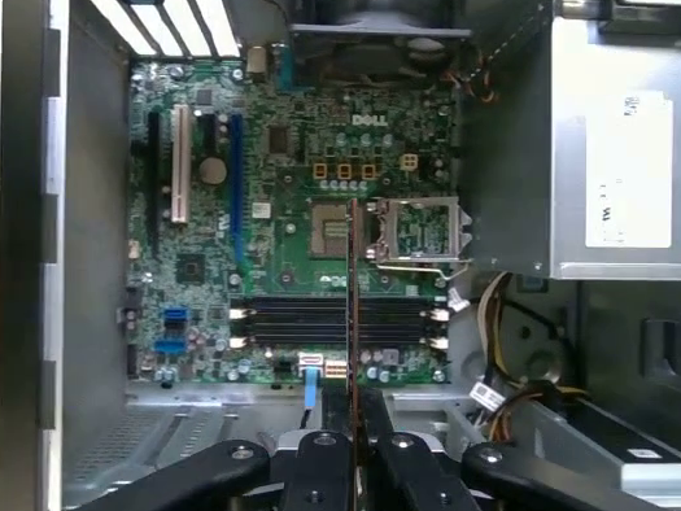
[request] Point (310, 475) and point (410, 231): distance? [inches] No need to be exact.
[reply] 12 inches
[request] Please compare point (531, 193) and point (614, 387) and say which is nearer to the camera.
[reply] point (531, 193)
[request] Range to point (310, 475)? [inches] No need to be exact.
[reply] 4 inches
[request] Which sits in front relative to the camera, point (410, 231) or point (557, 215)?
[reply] point (557, 215)
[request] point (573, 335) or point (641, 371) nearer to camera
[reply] point (641, 371)
